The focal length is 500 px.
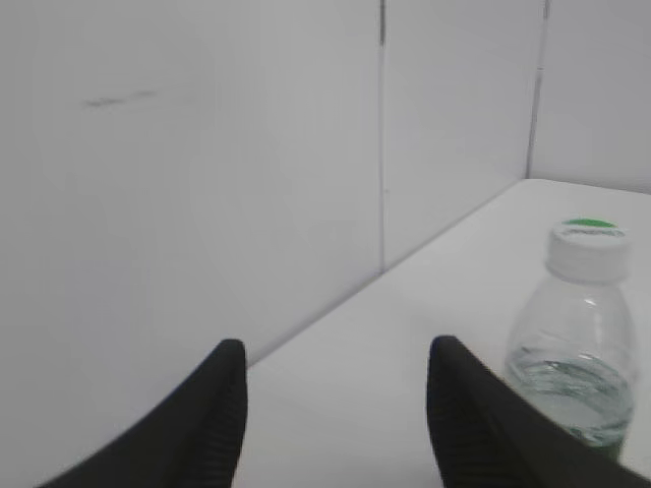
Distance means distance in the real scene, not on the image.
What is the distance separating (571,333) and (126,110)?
0.264 m

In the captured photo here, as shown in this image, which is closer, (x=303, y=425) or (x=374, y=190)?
(x=303, y=425)

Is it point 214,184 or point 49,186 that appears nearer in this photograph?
point 49,186

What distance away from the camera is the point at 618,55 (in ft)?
2.232

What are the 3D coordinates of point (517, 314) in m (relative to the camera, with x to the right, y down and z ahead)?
(0.173, 0.079, 0.454)

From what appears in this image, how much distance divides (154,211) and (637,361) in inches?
14.54

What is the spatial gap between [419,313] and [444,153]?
0.685ft

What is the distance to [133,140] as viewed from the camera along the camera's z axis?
29.8cm

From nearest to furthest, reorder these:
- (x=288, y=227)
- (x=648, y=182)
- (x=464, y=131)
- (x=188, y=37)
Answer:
(x=188, y=37) → (x=288, y=227) → (x=464, y=131) → (x=648, y=182)

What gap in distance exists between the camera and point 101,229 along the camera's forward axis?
0.293 meters

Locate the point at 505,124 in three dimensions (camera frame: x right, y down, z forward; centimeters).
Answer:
(24.5, -14.1, 68.7)

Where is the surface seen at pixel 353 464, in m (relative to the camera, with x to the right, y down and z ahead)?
(0.017, 0.147, 0.313)

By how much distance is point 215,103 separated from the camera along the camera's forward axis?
1.102 feet

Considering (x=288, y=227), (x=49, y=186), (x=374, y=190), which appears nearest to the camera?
(x=49, y=186)

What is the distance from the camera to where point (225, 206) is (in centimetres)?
35.9

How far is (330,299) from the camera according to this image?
18.73 inches

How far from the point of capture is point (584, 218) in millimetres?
639

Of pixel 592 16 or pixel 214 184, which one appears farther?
pixel 592 16

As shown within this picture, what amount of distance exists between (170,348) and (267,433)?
8.8 centimetres

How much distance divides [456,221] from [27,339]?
0.497 metres

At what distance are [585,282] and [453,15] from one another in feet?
1.317

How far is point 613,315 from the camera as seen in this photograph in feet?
0.737

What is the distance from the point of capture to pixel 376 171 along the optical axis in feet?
1.609
